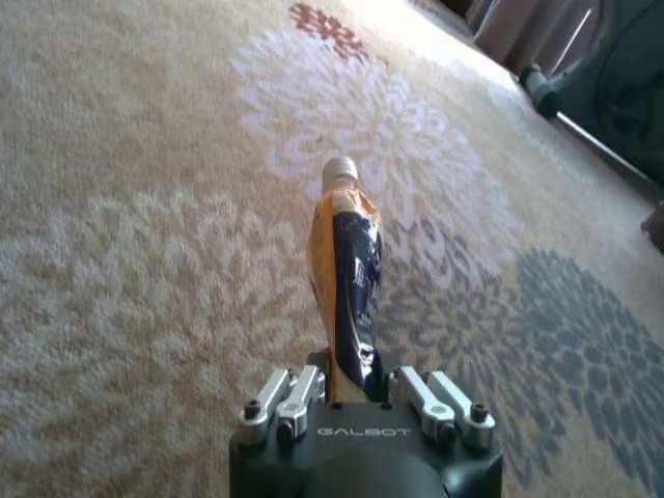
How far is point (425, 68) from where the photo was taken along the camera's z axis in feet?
3.326

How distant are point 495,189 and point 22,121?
2.388 ft

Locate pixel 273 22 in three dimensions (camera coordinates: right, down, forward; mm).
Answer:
(-134, -368, 715)

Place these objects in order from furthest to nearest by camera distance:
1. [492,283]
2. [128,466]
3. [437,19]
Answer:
[437,19]
[492,283]
[128,466]

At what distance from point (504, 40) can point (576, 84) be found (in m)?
0.384

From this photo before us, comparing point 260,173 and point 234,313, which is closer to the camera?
point 234,313

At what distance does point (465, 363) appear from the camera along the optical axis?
14.64 inches

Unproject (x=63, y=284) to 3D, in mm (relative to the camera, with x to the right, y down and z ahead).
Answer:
(-199, 17, 245)

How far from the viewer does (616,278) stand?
69.9 cm

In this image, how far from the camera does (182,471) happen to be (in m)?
0.212

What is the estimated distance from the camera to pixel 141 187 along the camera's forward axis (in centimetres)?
32.5

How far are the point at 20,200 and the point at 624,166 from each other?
1.959 metres

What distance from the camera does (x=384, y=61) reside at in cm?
88.1

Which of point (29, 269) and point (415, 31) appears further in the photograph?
point (415, 31)

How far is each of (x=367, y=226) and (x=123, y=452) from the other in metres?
0.187

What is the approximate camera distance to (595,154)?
138.2cm

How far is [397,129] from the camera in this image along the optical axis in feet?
2.181
